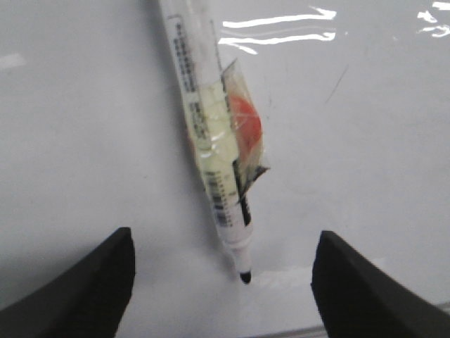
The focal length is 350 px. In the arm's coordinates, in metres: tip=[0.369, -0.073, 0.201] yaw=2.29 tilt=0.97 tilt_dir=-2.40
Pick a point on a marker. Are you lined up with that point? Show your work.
Marker: pixel (190, 29)
Spot straight below the gripper: (223, 300)
Gap right in the image ~ -0.012 m
Gap up in the image ~ 0.053 m
Image right, in the arm's axes = (cos(yaw), sin(yaw)) = (cos(2.29), sin(2.29)) = (-0.659, 0.752)
Image up, in the arm's axes = (-sin(yaw), cos(yaw)) = (-0.752, -0.659)
Move = gap right * image right + gap up * image up = -0.012 * (-0.659, 0.752) + 0.053 * (-0.752, -0.659) = (-0.032, -0.044) m
New position = tip + move = (0.369, -0.073) + (-0.032, -0.044) = (0.337, -0.117) m
Length of the move = sqrt((-0.032)**2 + (-0.044)**2) = 0.054 m
Lined up (within 0.02 m)? 0.054 >= 0.02, so no
